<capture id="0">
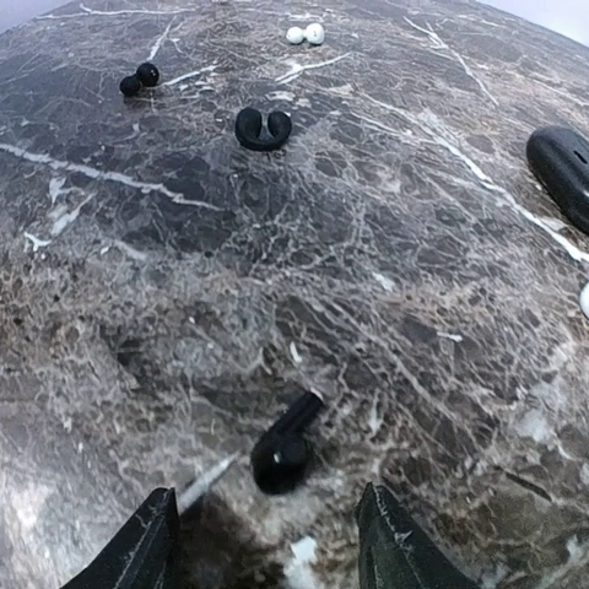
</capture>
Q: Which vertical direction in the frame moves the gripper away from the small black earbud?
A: Down.
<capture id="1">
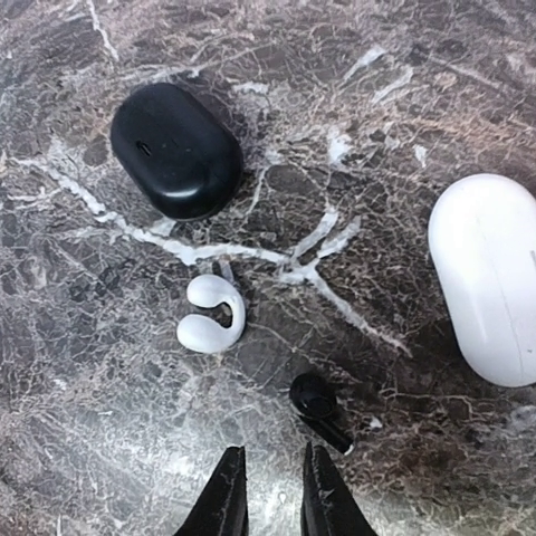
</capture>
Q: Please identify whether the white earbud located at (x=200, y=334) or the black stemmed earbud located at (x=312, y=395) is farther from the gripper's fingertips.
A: The white earbud.
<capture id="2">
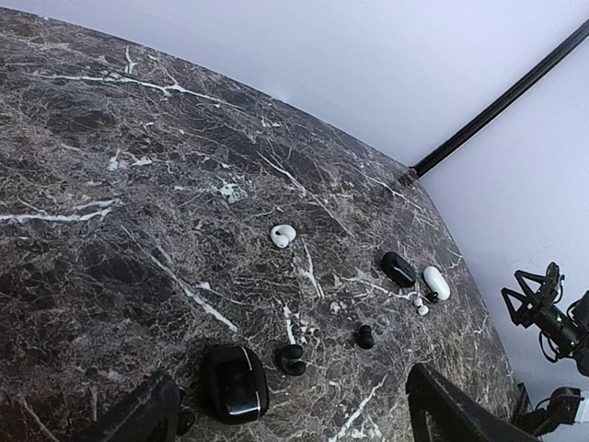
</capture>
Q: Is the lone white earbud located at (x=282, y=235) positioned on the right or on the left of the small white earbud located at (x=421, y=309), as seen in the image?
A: Left.
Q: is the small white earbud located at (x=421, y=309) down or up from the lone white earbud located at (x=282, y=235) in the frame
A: Down.
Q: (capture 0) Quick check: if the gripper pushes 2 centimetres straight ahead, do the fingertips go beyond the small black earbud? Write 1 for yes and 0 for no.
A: 1
